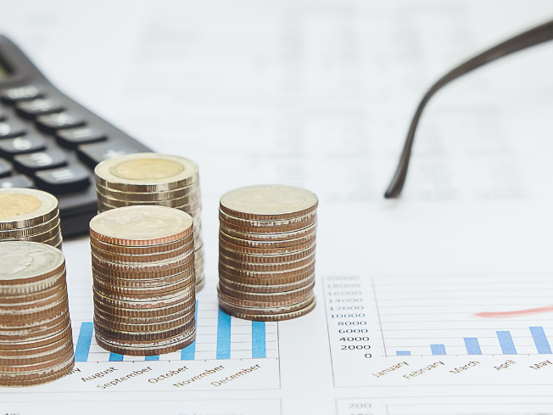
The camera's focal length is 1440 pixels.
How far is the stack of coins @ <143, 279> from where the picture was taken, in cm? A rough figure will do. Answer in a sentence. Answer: The stack of coins @ <143, 279> appears at a camera distance of 31 cm.
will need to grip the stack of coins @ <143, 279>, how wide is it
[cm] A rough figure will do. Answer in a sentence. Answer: The stack of coins @ <143, 279> has a width of 2 cm.
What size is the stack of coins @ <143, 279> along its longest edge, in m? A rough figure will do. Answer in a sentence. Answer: A ruler laid along the stack of coins @ <143, 279> would read about 0.03 m.
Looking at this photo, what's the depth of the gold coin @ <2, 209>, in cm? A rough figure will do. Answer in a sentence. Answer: In camera coordinates, the gold coin @ <2, 209> has a depth of 33 cm.
